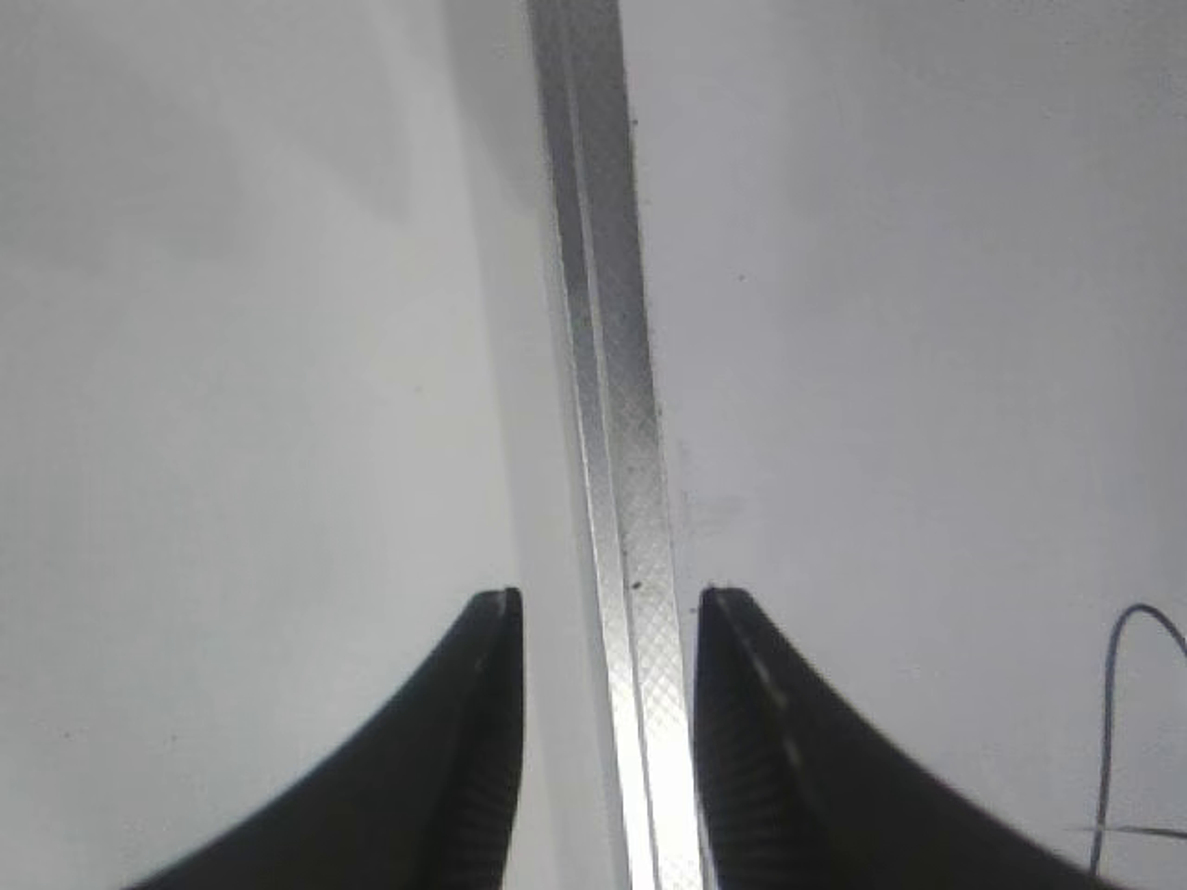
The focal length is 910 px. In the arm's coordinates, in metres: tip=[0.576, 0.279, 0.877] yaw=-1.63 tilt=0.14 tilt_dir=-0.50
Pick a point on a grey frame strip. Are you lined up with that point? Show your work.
Grey frame strip: pixel (575, 32)
Spot straight below the gripper: (583, 475)
Error right in the image ≈ -0.003 m
Error up in the image ≈ 0.094 m
Image right, in the arm's axes = (cos(yaw), sin(yaw)) = (cos(-1.63), sin(-1.63)) = (-0.059, -0.998)
Image up, in the arm's axes = (-sin(yaw), cos(yaw)) = (0.998, -0.059)
Move = error right · image right + error up · image up = -0.003 · (-0.059, -0.998) + 0.094 · (0.998, -0.059) = (0.094, -0.003) m
Goal = tip + move = (0.576, 0.279) + (0.094, -0.003) = (0.670, 0.276) m
Length of the move = √(0.094² + (-0.003)²) = 0.094 m
Lined up (within 0.02 m)? 0.094 ≥ 0.02, so no
